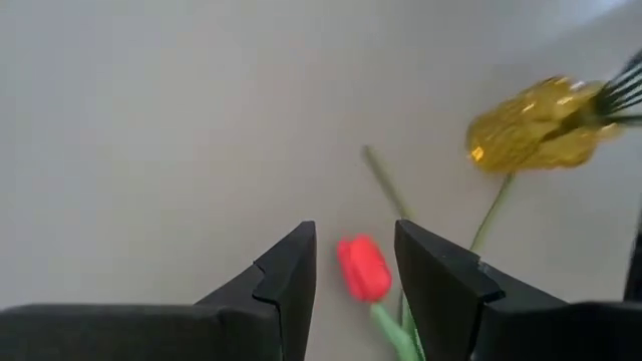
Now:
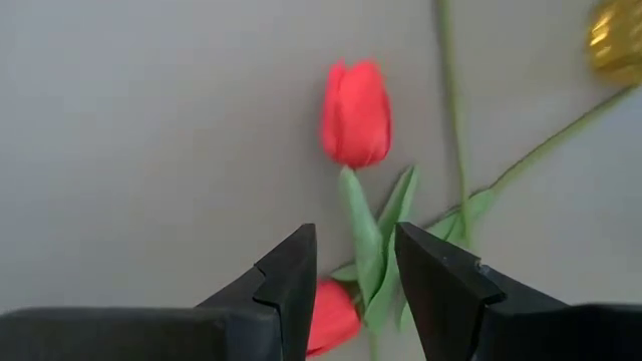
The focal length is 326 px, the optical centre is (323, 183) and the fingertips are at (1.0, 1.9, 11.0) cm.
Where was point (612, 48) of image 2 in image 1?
[489, 160]
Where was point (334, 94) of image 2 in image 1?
[348, 260]
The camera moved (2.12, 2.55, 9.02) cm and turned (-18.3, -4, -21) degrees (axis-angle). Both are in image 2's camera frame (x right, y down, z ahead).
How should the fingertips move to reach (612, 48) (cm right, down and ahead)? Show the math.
Match in image 1: (489, 160)
Lens distortion: small
With the camera's turn undone = (489, 160) rotated by (18.3, 4, 21) degrees = (544, 122)
Shift in y = 122 − 48 = 74 px
Pixels from centre = 122 − 183 = -61 px
Depth = (focal length × move down − pixels from centre × move ahead) ÷ shift = (326 × 2.55 − (-61) × 9.02) ÷ 74 = (831.3 − (-550.22)) ÷ 74 = 1381.52 ÷ 74 = 18.7 cm
Right of the camera ≈ 16.8 cm
Down from the camera ≈ -7.8 cm
From the fingertips = (right, down, depth) − fingertips = (16.8, -7.8, 18.7) − (1.0, 1.9, 11.0) = (15.8, -9.7, 7.7) cm
Between the fingers? no
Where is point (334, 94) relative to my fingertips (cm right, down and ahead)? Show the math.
Match in image 1: (348, 260)
Lens distortion: small
With the camera's turn undone = (348, 260) rotated by (18.3, 4, 21) degrees = (360, 165)
Shift in y = 165 − 94 = 71 px
Pixels from centre = 165 − 183 = -18 px
Depth = (focal length × move down − pixels from centre × move ahead) ÷ shift = (326 × 2.55 − (-18) × 9.02) ÷ 71 = (831.3 − (-162.36)) ÷ 71 = 993.66 ÷ 71 = 14.0 cm
Right of the camera = (x − centre x) × depth ÷ focal length = (334 − 323) × 14.0 ÷ 326 = 0.5 cm
Down from the camera = (y − centre y) × depth ÷ focal length = (94 − 183) × 14.0 ÷ 326 = -3.8 cm
From the fingertips = (right, down, depth) − fingertips = (0.5, -3.8, 14.0) − (1.0, 1.9, 11.0) = (-0.5, -5.7, 3.0) cm
Between the fingers? no
